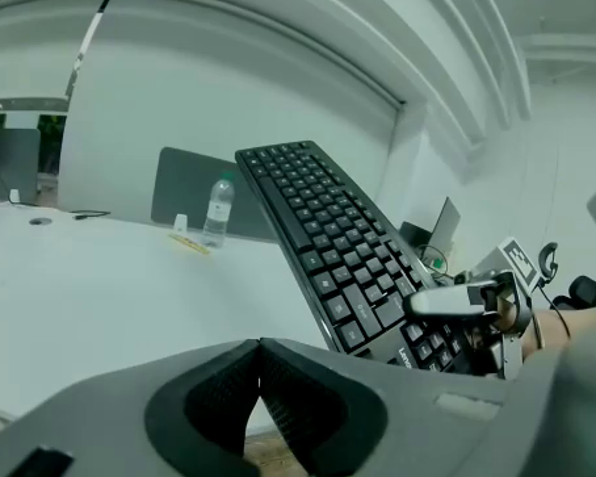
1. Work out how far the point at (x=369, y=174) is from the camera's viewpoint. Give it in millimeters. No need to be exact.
1228mm.
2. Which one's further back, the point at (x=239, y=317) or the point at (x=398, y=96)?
The point at (x=398, y=96).
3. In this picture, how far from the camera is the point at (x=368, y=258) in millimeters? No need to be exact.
198mm.
